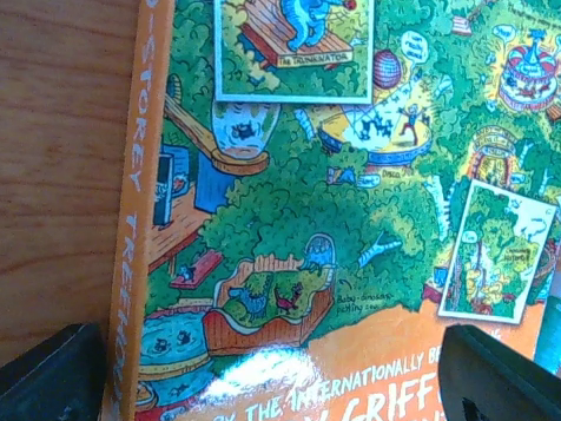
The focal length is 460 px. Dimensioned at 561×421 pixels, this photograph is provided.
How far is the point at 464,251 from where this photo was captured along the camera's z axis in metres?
0.138

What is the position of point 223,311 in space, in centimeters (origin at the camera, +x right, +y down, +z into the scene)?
(-1.3, 2.2, 10.2)

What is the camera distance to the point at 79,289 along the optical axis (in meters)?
0.095

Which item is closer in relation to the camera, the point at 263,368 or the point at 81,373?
the point at 81,373

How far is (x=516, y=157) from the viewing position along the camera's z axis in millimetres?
142

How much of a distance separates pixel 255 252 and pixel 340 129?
35mm

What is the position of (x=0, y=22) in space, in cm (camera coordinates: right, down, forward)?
(-5.1, -3.4, 8.0)

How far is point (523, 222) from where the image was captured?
0.489ft

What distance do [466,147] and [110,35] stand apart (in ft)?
0.320

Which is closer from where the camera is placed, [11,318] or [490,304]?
[11,318]

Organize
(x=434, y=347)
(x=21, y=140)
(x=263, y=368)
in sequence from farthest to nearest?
(x=434, y=347)
(x=263, y=368)
(x=21, y=140)

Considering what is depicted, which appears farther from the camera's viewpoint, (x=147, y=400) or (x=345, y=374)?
(x=345, y=374)

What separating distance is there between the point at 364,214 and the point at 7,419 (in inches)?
3.32

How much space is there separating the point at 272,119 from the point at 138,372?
0.193 ft

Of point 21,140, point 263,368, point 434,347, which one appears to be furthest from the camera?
point 434,347

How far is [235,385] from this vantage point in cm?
10.7

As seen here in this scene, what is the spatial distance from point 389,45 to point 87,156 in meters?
0.075

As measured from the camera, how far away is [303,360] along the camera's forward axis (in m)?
0.116

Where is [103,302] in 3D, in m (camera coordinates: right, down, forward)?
(-0.038, 0.020, 0.099)

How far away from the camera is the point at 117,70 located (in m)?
0.092

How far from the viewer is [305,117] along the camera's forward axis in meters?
0.104

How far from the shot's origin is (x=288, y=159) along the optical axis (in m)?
0.103

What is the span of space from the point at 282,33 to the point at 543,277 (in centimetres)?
12.4
